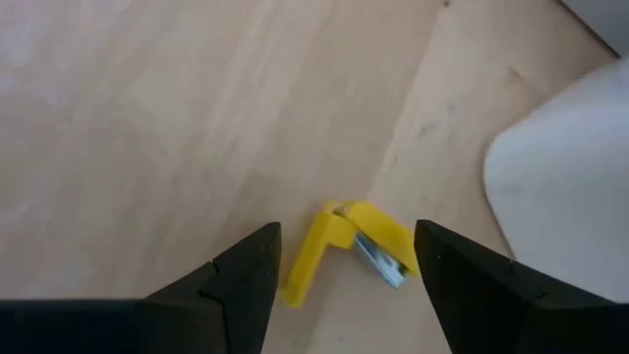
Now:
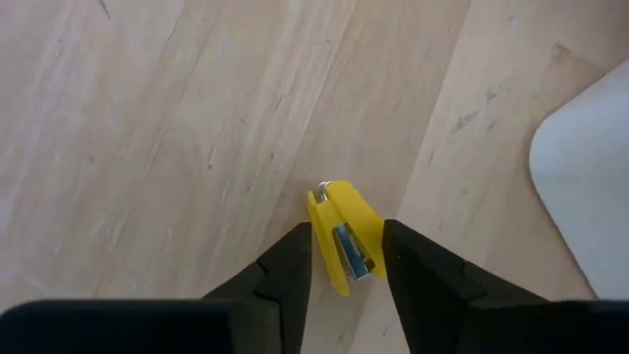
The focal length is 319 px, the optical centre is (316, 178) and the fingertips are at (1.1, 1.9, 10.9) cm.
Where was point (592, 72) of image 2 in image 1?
[536, 96]
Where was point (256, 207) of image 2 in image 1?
[214, 201]
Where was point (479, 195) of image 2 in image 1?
[438, 202]
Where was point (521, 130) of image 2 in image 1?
[476, 143]
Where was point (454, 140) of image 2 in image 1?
[417, 146]
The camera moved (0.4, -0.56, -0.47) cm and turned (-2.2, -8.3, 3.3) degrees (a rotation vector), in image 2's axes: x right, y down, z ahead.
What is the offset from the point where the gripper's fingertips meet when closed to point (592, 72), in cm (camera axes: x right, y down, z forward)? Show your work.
In image 1: (536, 96)
Lens distortion: small
With the camera's turn undone = (536, 96) rotated by (2.2, 8.3, -3.3) degrees = (609, 56)
Disparity in x = 609 - 592 = 17 px
Pixels from centre = 609 - 316 = 293 px
Depth = (focal length * move right - pixels from centre * move ahead) / disparity = (319 * 0.4 - 293 * (-0.47)) / 17 = (127.6 - (-137.71)) / 17 = 265.31 / 17 = 15.6 cm
Right of the camera ≈ 13.7 cm
Down from the camera ≈ -5.3 cm
From the fingertips = (right, down, depth) - fingertips = (13.7, -5.3, 15.6) - (1.1, 1.9, 10.9) = (12.6, -7.2, 4.7) cm
Between the fingers? no
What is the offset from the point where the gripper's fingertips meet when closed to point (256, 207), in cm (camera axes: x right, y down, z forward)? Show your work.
In image 1: (214, 201)
Lens distortion: small
With the camera's turn undone = (214, 201) rotated by (2.2, 8.3, -3.3) degrees = (264, 192)
Disparity in y = 192 - 207 = -15 px
Pixels from centre = 192 - 178 = 14 px
Depth = (focal length * move down - pixels from centre * move ahead) / disparity = (319 * (-0.56) - 14 * (-0.47)) / (-15) = (-178.64 - (-6.58)) / (-15) = -172.06 / (-15) = 11.5 cm
Right of the camera = (x - centre x) * depth / focal length = (256 - 316) * 11.5 / 319 = -2.2 cm
Down from the camera = (y - centre y) * depth / focal length = (207 - 178) * 11.5 / 319 = 1.0 cm
From the fingertips = (right, down, depth) - fingertips = (-2.2, 1.0, 11.5) - (1.1, 1.9, 10.9) = (-3.3, -0.9, 0.6) cm
Between the fingers? maybe
